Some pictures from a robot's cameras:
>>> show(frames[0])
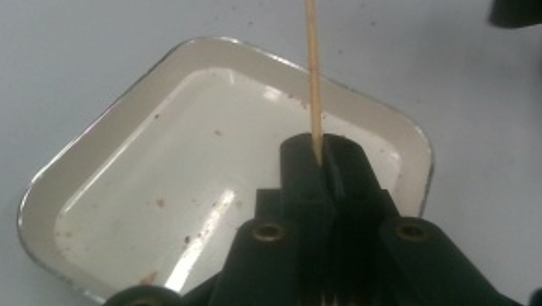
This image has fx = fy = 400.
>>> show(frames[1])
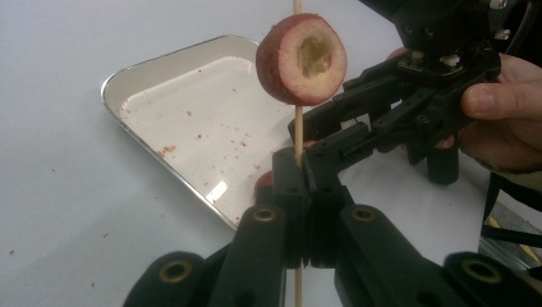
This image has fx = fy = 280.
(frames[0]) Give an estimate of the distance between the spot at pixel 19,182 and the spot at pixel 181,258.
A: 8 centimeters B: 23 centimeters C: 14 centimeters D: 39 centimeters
A
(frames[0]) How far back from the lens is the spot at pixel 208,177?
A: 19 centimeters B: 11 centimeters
A
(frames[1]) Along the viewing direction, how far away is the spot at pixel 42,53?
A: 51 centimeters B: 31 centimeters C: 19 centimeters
C
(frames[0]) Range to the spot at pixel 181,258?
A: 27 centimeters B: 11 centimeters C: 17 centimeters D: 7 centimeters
C
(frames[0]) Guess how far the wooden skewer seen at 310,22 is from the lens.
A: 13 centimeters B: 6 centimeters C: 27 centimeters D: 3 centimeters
C
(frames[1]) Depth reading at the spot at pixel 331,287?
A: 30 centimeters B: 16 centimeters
B
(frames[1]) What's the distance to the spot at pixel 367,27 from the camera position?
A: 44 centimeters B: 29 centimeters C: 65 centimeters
A
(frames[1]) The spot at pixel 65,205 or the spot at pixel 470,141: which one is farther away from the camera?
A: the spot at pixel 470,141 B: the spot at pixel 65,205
A
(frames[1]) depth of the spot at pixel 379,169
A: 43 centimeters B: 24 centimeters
B
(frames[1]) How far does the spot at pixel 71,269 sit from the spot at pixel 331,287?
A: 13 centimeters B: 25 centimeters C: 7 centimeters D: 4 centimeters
A
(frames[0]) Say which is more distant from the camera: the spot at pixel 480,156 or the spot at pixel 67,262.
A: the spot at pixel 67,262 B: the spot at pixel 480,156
B
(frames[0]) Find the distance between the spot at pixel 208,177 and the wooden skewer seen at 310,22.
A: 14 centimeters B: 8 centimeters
A
